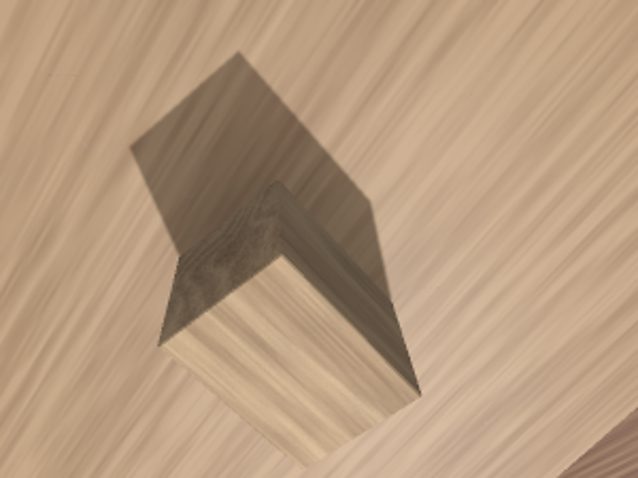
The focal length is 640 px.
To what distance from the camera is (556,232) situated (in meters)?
0.24

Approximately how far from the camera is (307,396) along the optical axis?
203mm

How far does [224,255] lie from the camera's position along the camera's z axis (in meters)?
0.21

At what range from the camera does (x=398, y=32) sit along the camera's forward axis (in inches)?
8.04

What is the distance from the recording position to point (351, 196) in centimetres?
23.1

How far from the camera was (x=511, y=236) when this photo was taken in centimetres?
24.4

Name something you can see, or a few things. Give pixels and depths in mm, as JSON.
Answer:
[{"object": "block", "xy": [288, 330], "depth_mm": 191}]

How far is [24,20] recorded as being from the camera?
0.631 feet

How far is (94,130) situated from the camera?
211 millimetres

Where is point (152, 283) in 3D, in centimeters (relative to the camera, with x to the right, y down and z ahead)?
(-6.4, 1.7, 24.2)

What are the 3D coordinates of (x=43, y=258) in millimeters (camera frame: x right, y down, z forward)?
(-103, 7, 233)
